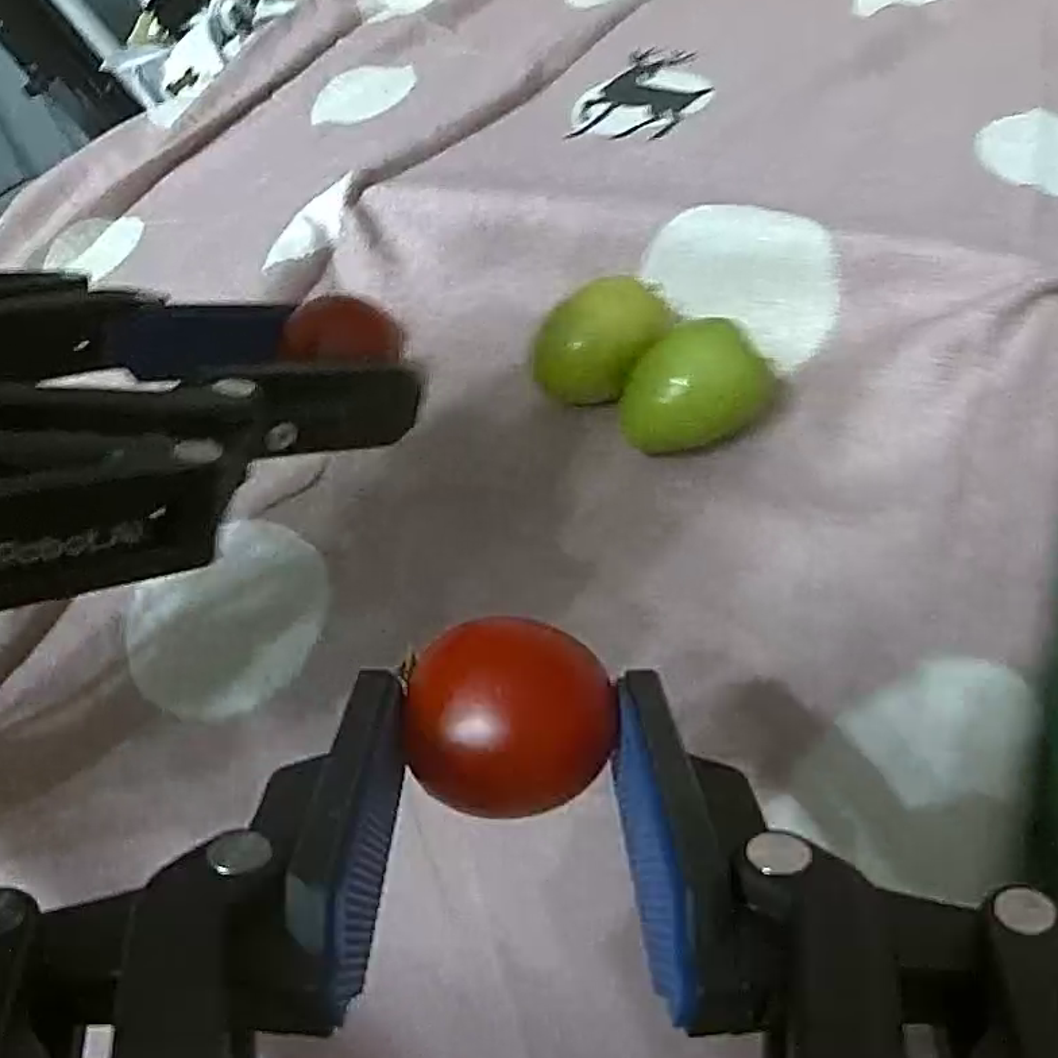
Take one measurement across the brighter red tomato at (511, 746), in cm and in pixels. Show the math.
True span ≈ 2.8 cm
Edge pixels: (511, 618), (511, 818)
Apparent span = 818 − 618 = 200 px
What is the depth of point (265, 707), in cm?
22.0
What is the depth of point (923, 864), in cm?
12.9
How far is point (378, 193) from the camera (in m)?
0.325
